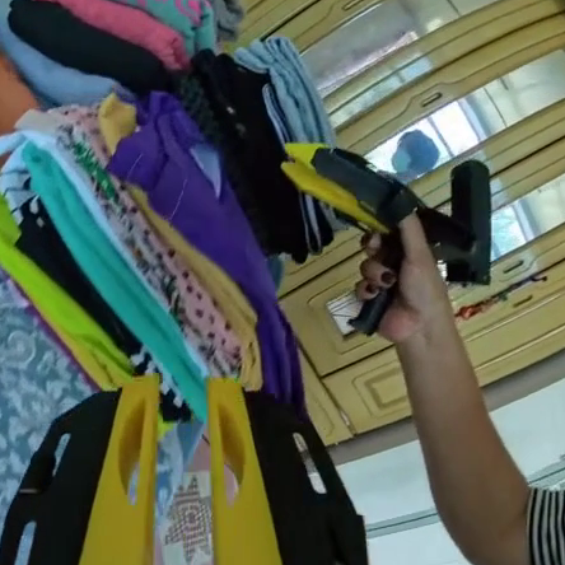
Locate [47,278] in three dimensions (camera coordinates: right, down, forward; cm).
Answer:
(-24.4, -1.8, 32.8)

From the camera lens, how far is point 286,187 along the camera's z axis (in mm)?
750

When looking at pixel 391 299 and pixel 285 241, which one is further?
pixel 285 241

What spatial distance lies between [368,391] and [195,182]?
1535 millimetres

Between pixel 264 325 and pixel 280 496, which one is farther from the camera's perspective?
pixel 264 325

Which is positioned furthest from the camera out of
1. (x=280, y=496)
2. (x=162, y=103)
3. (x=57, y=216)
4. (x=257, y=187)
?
(x=257, y=187)

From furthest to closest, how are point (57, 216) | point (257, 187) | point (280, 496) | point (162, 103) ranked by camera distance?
point (257, 187) → point (162, 103) → point (57, 216) → point (280, 496)

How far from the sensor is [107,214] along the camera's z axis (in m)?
0.33

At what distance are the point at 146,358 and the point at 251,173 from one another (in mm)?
498

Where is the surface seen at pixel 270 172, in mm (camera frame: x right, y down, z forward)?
(-17, -227, 745)

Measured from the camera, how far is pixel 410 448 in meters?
1.67

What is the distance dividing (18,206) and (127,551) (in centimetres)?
41.8

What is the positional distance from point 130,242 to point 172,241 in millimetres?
42

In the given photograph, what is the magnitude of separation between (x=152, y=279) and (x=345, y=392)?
153.6cm

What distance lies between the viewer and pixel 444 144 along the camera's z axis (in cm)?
130.6

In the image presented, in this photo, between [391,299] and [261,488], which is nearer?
[261,488]

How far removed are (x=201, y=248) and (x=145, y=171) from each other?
94 mm

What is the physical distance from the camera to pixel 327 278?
1547mm

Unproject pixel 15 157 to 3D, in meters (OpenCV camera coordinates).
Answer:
(-0.291, -0.171, 0.338)

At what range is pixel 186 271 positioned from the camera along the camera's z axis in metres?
0.34

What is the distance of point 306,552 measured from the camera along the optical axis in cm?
6.0

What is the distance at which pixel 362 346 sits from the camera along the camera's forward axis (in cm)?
160.5

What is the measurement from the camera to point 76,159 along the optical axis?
1.046 ft
